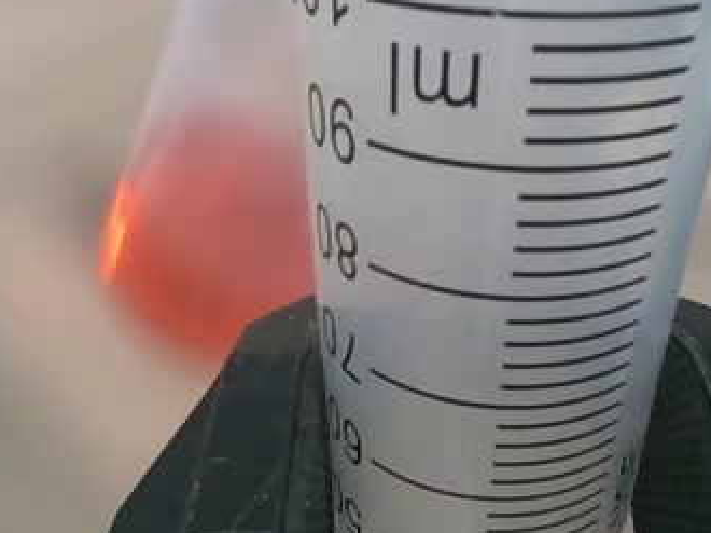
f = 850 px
<question>I'd like to know which is nearer the camera: the surface at (429, 145) or the surface at (630, 499).</question>
<answer>I'd say the surface at (429, 145).</answer>
<question>Are the camera and the surface at (632, 199) separated by more than 4 centimetres?</question>
<answer>yes</answer>
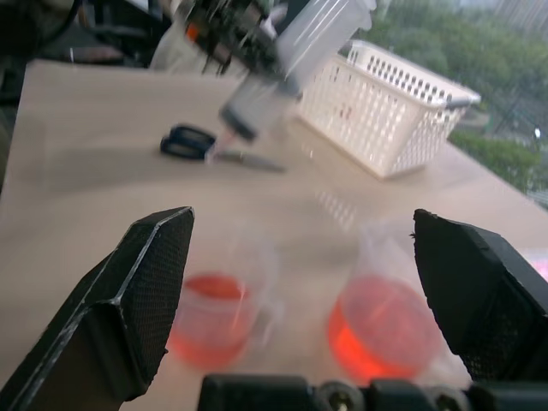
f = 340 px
<question>I'd like to know which is nearer the camera: the surface at (235, 121) or the surface at (367, 84).</question>
<answer>I'd say the surface at (235, 121).</answer>
<question>Are the camera and the surface at (330, 110) separated by more than 100 centimetres?</question>
<answer>no</answer>
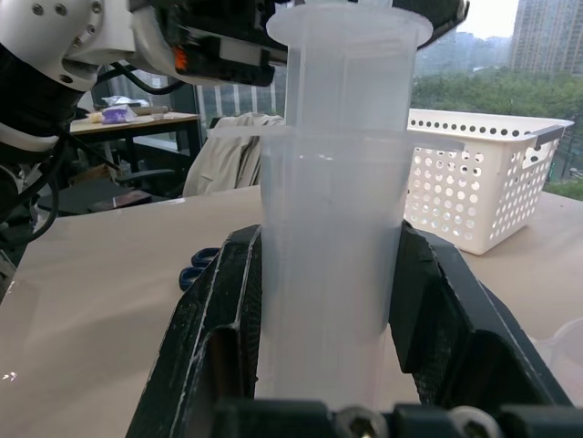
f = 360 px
<question>I'd like to know which is nearer the camera: the surface at (20, 99) or the surface at (492, 176).</question>
<answer>I'd say the surface at (20, 99).</answer>
<question>Are the camera and the surface at (301, 135) separated by more than 20 centimetres?</question>
<answer>no</answer>
